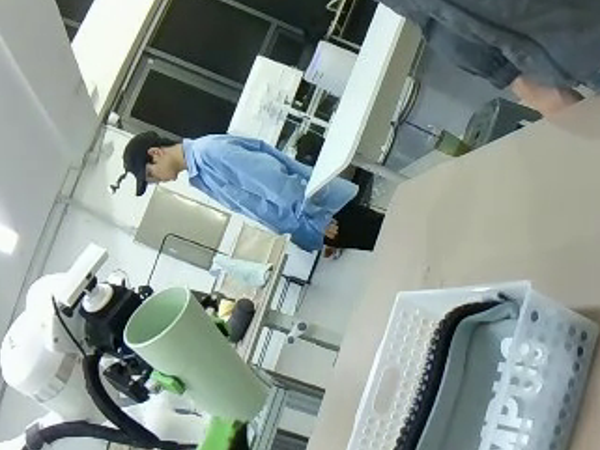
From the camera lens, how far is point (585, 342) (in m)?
0.456

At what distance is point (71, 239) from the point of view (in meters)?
6.362

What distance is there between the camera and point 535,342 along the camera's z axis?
0.442 meters

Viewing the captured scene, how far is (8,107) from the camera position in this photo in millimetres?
4427

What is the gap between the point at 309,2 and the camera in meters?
6.504

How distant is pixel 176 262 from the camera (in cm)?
630.2
